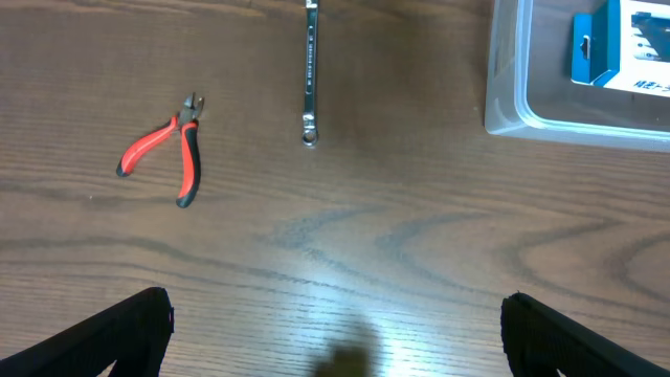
If you cut the picture in two and binned the half with the part of the blue-and-white box near 622,35, which half, left or right, did you bin?

right

Would the pliers near 182,124 be on the left or right hand side of a person facing the camera head-on?

right

Suppose a bug flipped the camera feed horizontally. Would the silver wrench near 310,131 then show up to the right or left of the pliers near 182,124?

left

